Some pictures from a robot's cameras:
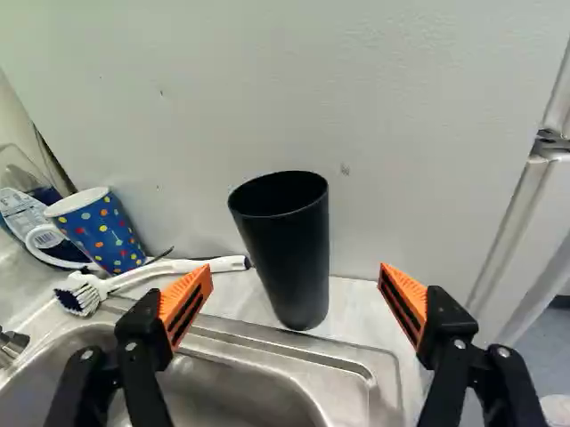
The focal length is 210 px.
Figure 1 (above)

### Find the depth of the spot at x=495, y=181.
7.6 inches

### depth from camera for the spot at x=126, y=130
11.0 inches

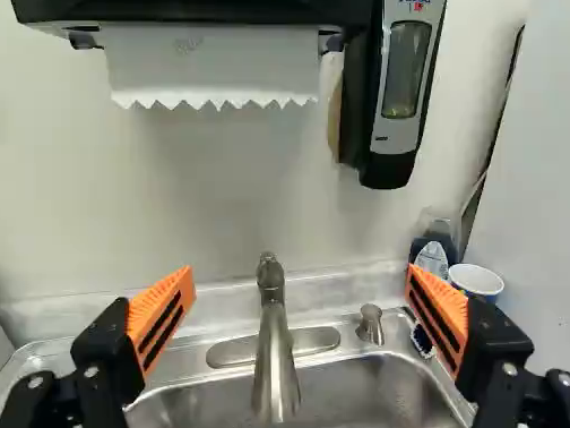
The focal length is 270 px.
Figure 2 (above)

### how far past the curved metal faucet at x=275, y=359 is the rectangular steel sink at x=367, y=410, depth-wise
10.0 inches

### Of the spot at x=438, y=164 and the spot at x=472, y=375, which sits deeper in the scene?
the spot at x=438, y=164

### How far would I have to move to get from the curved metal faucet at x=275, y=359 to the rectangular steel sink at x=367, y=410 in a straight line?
15.6 inches

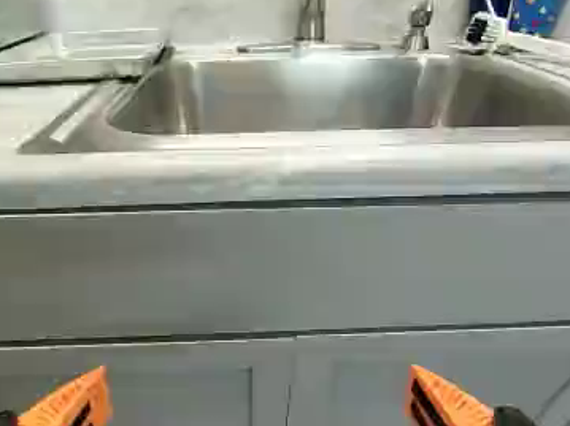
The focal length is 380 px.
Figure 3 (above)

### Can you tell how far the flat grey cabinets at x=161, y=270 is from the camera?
13.6 inches

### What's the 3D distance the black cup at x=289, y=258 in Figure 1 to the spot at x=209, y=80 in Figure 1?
7.7 inches

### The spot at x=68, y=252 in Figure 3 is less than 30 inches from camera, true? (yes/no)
yes

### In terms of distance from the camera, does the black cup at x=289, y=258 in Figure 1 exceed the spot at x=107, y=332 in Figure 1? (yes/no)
no

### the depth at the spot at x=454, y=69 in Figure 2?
18.0 inches

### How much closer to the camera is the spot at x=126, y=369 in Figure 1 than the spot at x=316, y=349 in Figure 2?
16.9 inches

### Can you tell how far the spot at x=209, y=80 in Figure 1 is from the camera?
8.5 inches

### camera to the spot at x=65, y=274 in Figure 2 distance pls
20.8 inches

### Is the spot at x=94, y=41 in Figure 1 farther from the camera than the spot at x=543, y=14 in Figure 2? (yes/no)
no

